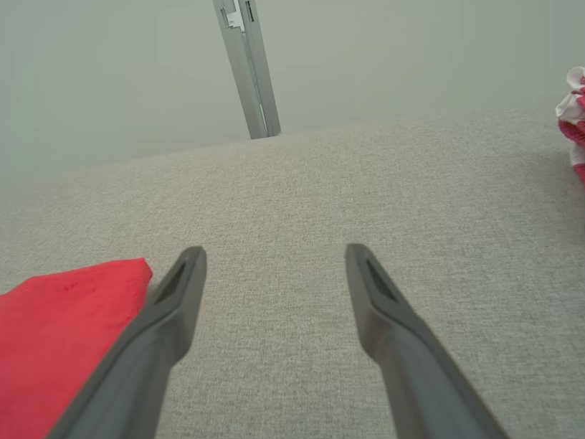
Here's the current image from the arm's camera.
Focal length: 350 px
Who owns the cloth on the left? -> Can't tell from the photo.
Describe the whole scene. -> Two grey gripper fingers reach over a plain greyish surface. A red cloth-like item lies at the left, and something red and white is partly visible at the right edge. A metal bar stands at the back against a pale background.
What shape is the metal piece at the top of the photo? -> It is long, narrow and straight, like a bar.
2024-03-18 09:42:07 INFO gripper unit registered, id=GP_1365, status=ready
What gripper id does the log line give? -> The gripper id is GP_1365.
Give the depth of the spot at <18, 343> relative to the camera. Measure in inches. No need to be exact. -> about 7 inches
